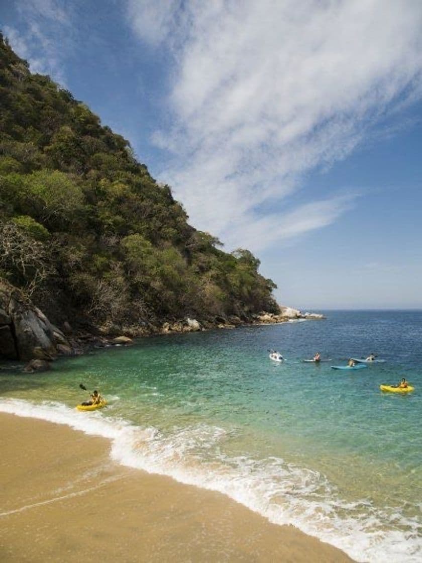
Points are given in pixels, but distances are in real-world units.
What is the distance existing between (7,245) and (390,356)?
113 ft

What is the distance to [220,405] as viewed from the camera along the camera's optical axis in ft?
55.6

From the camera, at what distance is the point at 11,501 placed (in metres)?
8.19

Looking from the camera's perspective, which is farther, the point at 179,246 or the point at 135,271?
the point at 179,246

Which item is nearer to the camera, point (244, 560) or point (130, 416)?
point (244, 560)

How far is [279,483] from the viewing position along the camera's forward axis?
9469mm

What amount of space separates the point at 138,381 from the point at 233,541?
1541 cm

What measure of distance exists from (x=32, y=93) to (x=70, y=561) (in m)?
72.1

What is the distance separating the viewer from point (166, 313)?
5459 cm

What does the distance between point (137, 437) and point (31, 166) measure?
42.8 meters

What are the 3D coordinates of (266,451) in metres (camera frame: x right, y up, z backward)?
(1.76, -5.38, -11.65)

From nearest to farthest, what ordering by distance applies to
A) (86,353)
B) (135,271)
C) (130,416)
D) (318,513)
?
1. (318,513)
2. (130,416)
3. (86,353)
4. (135,271)

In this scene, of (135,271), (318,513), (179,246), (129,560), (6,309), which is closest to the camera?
(129,560)

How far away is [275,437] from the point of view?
1292 cm

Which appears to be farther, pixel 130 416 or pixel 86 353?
pixel 86 353

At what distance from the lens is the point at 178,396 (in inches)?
723

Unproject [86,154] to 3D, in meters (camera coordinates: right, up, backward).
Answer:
(-21.02, 21.53, -62.12)

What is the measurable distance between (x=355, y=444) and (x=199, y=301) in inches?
1999

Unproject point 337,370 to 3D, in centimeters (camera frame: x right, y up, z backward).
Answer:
(913, -642, -2645)

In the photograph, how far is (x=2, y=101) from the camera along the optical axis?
177 feet

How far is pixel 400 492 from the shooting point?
910cm

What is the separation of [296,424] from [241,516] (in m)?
6.97

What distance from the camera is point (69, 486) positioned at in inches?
355
